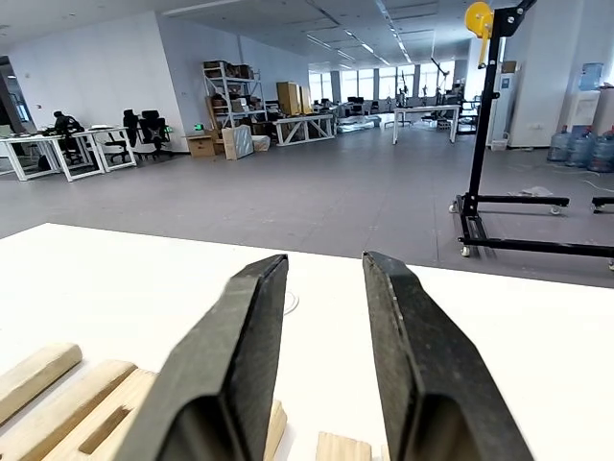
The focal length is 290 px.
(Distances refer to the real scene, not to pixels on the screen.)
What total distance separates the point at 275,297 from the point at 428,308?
0.040m

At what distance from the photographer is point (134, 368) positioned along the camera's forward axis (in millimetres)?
238

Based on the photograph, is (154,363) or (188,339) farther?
(154,363)

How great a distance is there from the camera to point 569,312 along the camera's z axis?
269 millimetres

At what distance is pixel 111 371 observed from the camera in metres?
0.232

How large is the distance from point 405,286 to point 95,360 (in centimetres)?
30.6

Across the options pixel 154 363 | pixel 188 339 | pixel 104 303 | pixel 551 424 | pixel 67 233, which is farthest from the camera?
pixel 67 233

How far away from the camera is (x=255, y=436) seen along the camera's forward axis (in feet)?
0.219

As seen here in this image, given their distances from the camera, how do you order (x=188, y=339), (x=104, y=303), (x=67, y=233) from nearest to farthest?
1. (x=188, y=339)
2. (x=104, y=303)
3. (x=67, y=233)

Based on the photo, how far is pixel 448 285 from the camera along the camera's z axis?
0.316 meters

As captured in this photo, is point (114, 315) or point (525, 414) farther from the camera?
point (114, 315)

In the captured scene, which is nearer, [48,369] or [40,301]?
[48,369]

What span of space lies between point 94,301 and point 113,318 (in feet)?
0.183

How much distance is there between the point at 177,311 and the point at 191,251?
0.138 m

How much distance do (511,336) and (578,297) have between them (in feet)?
0.328

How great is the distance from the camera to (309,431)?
0.639ft

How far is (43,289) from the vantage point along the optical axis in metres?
0.374

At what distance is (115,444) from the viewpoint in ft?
0.607

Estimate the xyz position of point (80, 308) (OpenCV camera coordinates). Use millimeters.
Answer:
(-270, 72, 334)

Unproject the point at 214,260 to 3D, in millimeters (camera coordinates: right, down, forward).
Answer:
(-140, 21, 402)

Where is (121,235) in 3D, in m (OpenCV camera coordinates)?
(-0.332, -0.017, 0.498)

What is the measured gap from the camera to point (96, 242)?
0.483m

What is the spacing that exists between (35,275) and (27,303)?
0.260 ft
